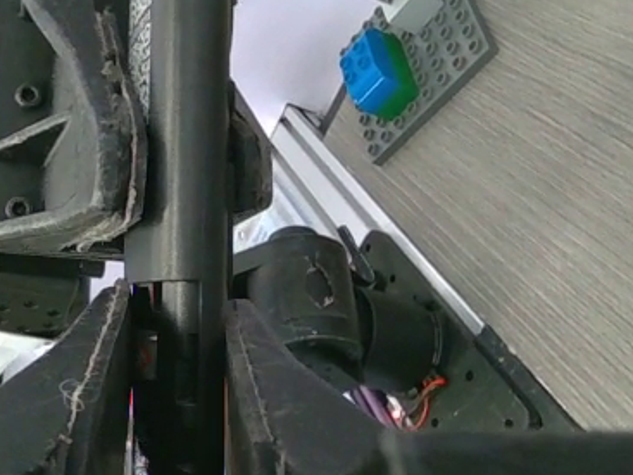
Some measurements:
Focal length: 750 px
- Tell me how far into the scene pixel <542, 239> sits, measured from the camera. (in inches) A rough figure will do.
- 18 in.
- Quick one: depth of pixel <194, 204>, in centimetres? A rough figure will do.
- 12 cm.
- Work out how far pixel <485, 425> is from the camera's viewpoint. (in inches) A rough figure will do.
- 18 in.
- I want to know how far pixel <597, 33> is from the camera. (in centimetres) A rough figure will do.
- 46 cm.
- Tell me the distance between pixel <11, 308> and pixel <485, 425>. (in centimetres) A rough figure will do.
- 28 cm.
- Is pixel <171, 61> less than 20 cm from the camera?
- Yes.
